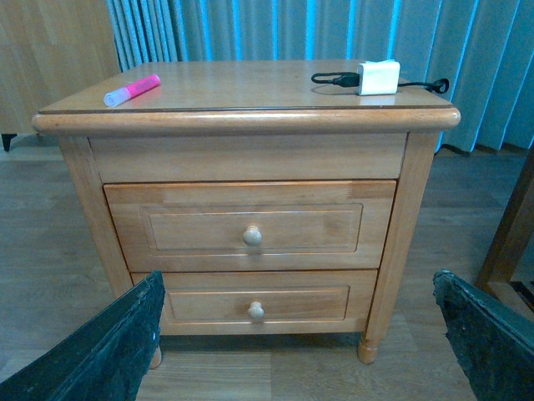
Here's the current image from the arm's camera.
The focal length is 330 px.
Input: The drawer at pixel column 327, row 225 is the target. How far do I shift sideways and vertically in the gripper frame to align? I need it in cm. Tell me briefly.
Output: You'd move 7.2 cm to the right and 17.9 cm down.
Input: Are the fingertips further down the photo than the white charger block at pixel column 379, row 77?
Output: Yes.
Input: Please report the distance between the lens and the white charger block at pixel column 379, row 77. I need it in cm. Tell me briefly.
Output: 40.6 cm.
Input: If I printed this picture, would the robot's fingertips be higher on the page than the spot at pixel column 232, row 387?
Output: Yes.
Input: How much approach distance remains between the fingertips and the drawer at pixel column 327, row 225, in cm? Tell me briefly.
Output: Roughly 29.9 cm.
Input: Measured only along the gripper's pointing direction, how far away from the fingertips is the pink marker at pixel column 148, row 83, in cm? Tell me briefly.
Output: Estimated 39.6 cm.
